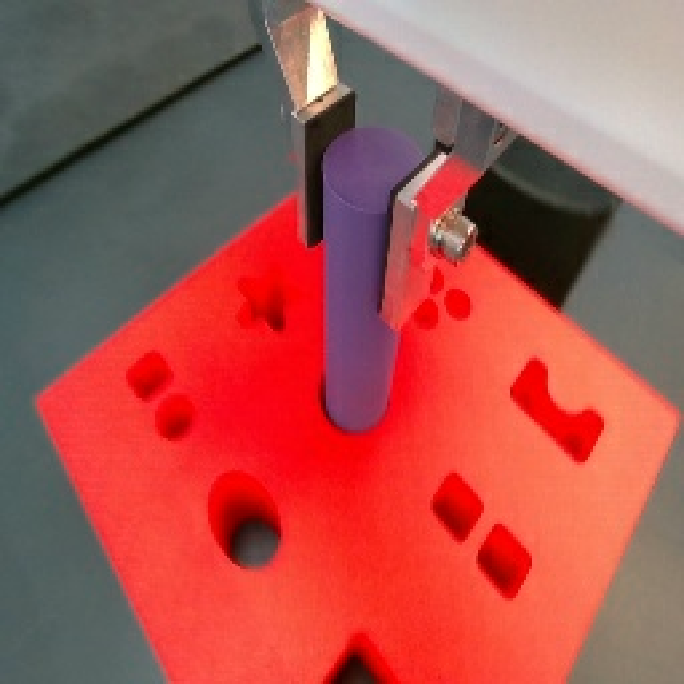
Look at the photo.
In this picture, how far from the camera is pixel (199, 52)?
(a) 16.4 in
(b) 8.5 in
a
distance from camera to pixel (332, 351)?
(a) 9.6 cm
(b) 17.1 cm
b
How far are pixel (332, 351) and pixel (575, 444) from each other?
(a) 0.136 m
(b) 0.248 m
a
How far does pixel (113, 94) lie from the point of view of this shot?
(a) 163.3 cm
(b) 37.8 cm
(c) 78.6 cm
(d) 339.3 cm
b
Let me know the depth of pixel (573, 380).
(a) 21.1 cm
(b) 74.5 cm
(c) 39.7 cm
a
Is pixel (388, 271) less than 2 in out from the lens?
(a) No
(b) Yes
a
